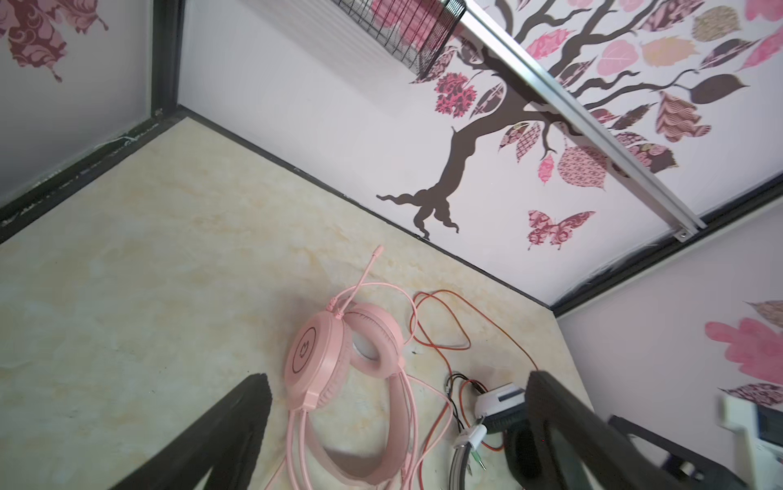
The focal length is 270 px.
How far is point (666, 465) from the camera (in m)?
0.327
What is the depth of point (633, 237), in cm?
78.2
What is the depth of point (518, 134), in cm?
59.9
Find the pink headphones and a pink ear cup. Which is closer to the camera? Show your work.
Pink headphones: at (322, 354), depth ~ 30.0 cm
Pink ear cup: at (363, 320), depth ~ 35.8 cm
Comparison: 30.0 < 35.8
Answer: pink headphones
